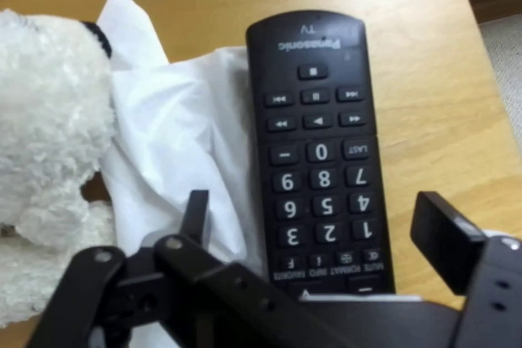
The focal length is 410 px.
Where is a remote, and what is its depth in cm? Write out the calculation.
Position in the image: (327, 242)
Edges: (258, 161), (378, 148)
Apparent size = sqrt((378 - 258)^2 + (161 - 148)^2) = 121 px
Physical size: about 4.8 cm
Depth = focal length * physical size / apparent size = 410 * 4.8 / 121 = 16.3 cm
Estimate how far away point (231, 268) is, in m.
0.097
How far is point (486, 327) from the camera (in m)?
0.076
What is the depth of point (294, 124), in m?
0.159
